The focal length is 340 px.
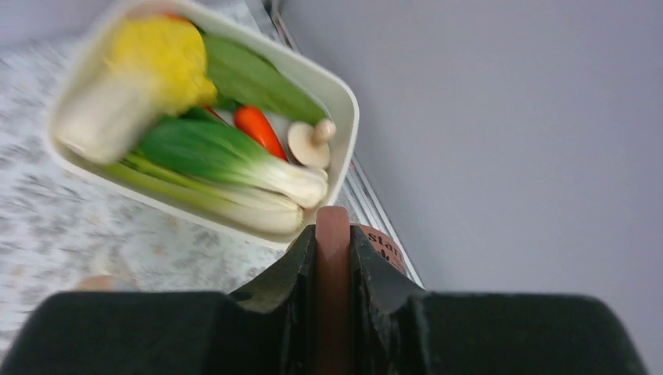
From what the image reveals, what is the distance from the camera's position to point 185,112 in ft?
1.503

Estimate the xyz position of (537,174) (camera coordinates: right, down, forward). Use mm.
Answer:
(230, -19, 381)

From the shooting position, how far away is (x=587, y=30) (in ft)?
0.969

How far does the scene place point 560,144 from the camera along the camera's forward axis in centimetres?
35.1

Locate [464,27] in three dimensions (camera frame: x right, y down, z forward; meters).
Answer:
(0.147, -0.185, 0.380)

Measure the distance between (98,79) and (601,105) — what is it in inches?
21.71

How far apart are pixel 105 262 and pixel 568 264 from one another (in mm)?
573

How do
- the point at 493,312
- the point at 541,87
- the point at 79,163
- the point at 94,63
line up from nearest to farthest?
1. the point at 493,312
2. the point at 541,87
3. the point at 79,163
4. the point at 94,63

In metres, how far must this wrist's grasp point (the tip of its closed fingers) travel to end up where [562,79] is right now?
0.312

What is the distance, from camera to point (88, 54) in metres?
0.405

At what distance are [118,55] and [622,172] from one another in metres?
0.568

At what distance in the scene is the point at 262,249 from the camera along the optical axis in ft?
1.650

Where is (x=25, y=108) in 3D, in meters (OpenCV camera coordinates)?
(-0.408, -0.109, 0.441)

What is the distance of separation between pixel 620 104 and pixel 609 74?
28 millimetres

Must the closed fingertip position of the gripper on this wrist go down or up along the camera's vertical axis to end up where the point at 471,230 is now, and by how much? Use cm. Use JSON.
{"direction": "down", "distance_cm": 3.8}

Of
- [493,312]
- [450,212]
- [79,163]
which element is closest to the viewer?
[493,312]

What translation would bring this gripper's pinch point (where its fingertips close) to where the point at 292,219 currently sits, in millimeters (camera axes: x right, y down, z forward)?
(-59, 20, 324)

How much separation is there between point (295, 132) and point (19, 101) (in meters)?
0.363

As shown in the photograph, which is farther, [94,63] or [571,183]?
[94,63]

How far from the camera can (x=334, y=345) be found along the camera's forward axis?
10.5 cm

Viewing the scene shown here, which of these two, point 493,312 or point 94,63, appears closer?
point 493,312

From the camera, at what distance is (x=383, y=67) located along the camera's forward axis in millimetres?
496

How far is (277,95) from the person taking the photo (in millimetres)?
506

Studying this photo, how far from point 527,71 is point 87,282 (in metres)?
0.570

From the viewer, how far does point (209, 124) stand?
422mm

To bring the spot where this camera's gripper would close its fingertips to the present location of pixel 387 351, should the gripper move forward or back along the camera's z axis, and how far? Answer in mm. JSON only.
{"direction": "back", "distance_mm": 96}

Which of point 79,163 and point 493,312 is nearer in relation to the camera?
point 493,312
